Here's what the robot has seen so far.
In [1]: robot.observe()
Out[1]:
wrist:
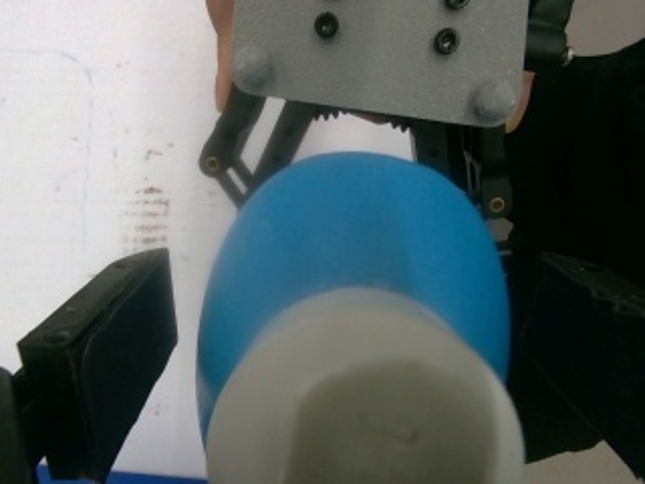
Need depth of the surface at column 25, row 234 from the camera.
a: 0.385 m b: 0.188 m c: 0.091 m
a: 0.385 m

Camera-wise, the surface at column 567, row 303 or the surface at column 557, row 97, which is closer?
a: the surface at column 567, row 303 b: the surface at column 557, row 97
a: the surface at column 567, row 303

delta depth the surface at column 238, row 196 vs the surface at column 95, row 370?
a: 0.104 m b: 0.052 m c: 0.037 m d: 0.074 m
d: 0.074 m

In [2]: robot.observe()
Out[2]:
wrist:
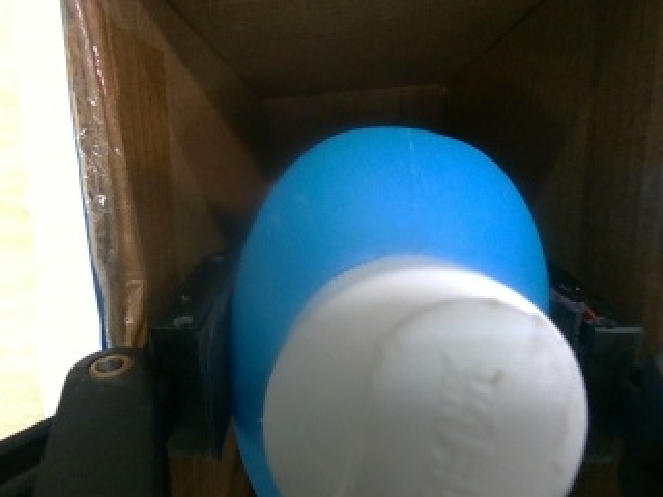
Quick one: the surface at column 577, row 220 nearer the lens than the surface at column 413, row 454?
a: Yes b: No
b: No

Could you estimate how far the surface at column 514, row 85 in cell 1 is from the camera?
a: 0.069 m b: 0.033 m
a: 0.069 m

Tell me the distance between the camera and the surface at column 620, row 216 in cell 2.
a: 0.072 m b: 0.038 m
a: 0.072 m

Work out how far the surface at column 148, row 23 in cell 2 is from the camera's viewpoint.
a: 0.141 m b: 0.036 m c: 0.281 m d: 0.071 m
d: 0.071 m

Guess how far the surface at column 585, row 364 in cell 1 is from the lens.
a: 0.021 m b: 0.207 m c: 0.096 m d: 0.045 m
c: 0.096 m

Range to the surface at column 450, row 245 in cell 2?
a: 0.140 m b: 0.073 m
b: 0.073 m

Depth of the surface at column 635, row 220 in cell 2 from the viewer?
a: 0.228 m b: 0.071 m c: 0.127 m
b: 0.071 m

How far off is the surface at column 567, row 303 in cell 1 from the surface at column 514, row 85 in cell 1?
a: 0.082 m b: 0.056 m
b: 0.056 m

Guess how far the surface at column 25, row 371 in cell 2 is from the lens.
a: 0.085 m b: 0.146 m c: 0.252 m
c: 0.252 m

